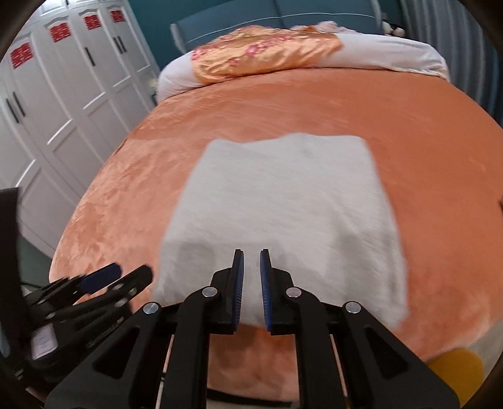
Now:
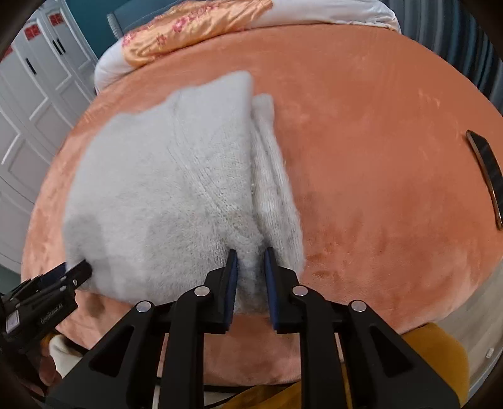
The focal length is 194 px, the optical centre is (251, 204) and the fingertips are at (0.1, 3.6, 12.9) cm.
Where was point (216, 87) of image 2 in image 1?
[341, 144]
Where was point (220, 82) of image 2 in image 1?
[342, 140]
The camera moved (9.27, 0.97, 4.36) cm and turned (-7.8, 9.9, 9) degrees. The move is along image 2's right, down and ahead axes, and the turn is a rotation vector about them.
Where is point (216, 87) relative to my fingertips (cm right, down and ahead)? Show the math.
In image 1: (341, 144)
Lens distortion: too large to triangulate
Depth ≈ 17.0 cm
Right of the camera ≈ -3.6 cm
Down from the camera ≈ -12.0 cm
Offset = (right, down, depth) - fingertips = (-3.6, -12.0, 17.0) - (0.1, 3.6, 12.9) = (-3.7, -15.6, 4.1) cm
Between the fingers? no
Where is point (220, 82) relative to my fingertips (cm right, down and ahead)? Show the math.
In image 1: (342, 140)
Lens distortion: too large to triangulate
Depth ≈ 17.4 cm
Right of the camera ≈ -3.3 cm
Down from the camera ≈ -12.9 cm
Offset = (right, down, depth) - fingertips = (-3.3, -12.9, 17.4) - (0.1, 3.6, 12.9) = (-3.4, -16.5, 4.5) cm
Between the fingers? no
